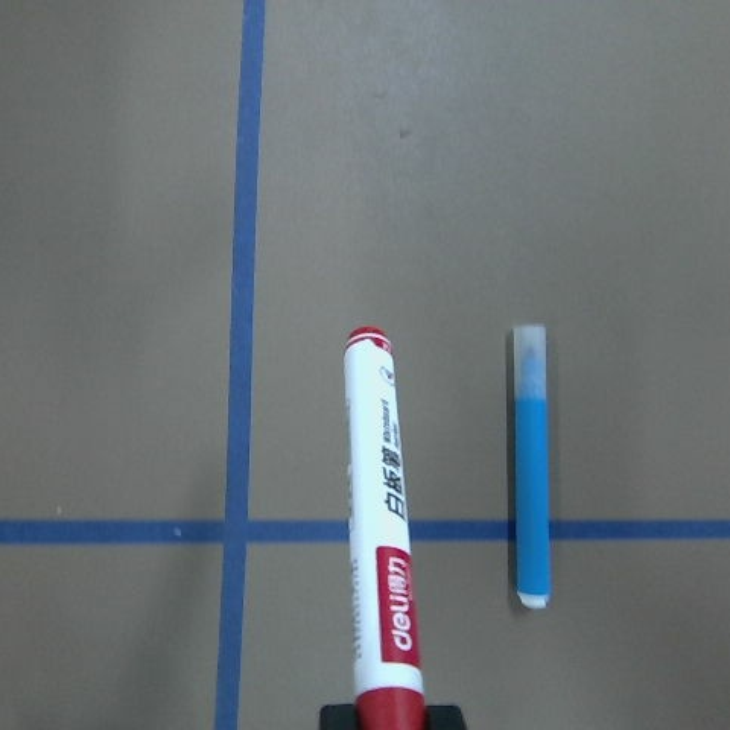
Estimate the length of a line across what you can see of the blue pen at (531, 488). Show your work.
Physical size ≈ 13.5 cm
Opposite edges: (529, 326), (533, 607)
Apparent size = √((533 − 529)² + (607 − 326)²) = 281 px
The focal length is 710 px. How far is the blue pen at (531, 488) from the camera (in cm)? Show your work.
Distance = focal length × physical size ÷ apparent size = 710 × 13.5 ÷ 281 = 34.1 cm
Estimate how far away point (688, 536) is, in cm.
37.5
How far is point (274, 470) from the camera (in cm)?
32.0
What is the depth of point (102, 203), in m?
0.306
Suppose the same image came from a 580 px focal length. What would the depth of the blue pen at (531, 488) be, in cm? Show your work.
Distance = focal length × physical size ÷ apparent size = 580 × 13.5 ÷ 281 = 27.9 cm
